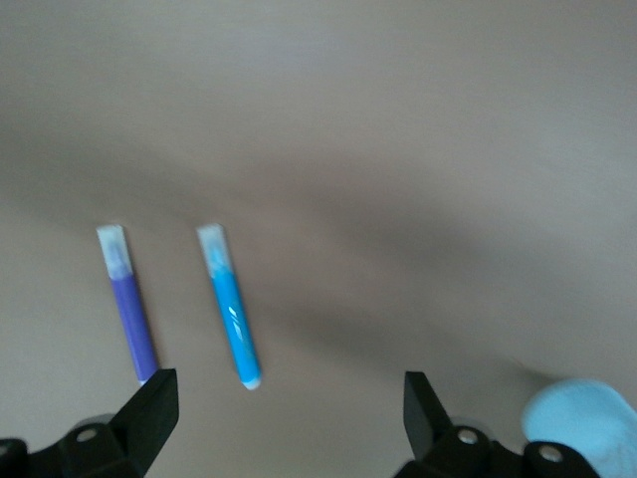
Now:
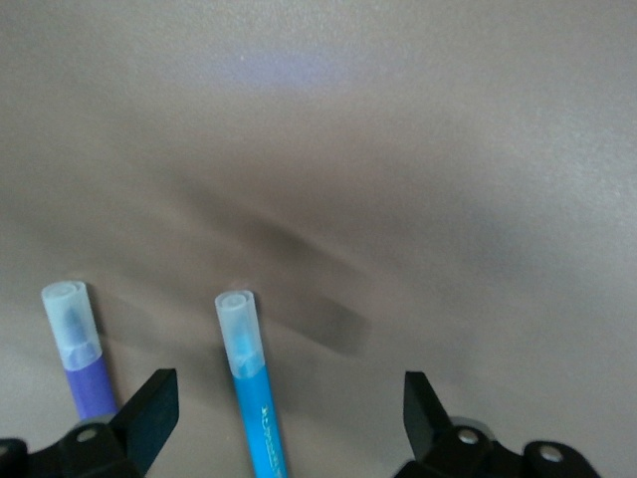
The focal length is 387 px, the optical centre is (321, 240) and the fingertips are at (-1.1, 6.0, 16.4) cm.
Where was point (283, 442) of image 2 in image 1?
[248, 326]
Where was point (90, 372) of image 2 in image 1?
[125, 283]
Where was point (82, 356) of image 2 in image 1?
[120, 271]
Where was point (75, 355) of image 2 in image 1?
[116, 269]
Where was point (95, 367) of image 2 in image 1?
[129, 281]
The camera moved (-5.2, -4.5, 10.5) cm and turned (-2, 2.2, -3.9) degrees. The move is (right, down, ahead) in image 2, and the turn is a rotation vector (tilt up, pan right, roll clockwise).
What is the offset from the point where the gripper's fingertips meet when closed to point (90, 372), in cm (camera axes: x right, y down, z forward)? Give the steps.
Same point in image 1: (125, 283)
Lens distortion: small
Without the rotation = (125, 283) rotated by (2, -2.2, 3.9) degrees = (104, 256)
Disparity in y = 256 − 372 = -116 px
Pixels from centre = 256 − 240 = 16 px
Depth = (focal length × move down − pixels from centre × move ahead) / disparity = (387 × (-4.5) − 16 × 10.5) / (-116) = (-1741.5 − 168) / (-116) = -1909.5 / (-116) = 16.5 cm
Right of the camera ≈ -10.0 cm
Down from the camera ≈ 5.7 cm
Offset = (right, down, depth) − fingertips = (-10.0, 5.7, 16.5) − (-1.1, 6.0, 16.4) = (-8.9, -0.3, 0.1) cm
Is that point where the fingertips would close? no
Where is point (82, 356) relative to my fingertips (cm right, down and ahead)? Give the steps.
Same point in image 1: (120, 271)
Lens distortion: small
Without the rotation = (120, 271) rotated by (2, -2.2, 3.9) degrees = (100, 243)
Disparity in y = 243 − 356 = -113 px
Pixels from centre = 243 − 240 = 3 px
Depth = (focal length × move down − pixels from centre × move ahead) / disparity = (387 × (-4.5) − 3 × 10.5) / (-113) = (-1741.5 − 31.5) / (-113) = -1773 / (-113) = 15.7 cm
Right of the camera = (x − centre x) × depth / focal length = (82 − 321) × 15.7 / 387 = -9.7 cm
Down from the camera = (y − centre y) × depth / focal length = (356 − 240) × 15.7 / 387 = 4.7 cm
Offset = (right, down, depth) − fingertips = (-9.7, 4.7, 15.7) − (-1.1, 6.0, 16.4) = (-8.6, -1.3, -0.7) cm
Is that point where the fingertips would close? no
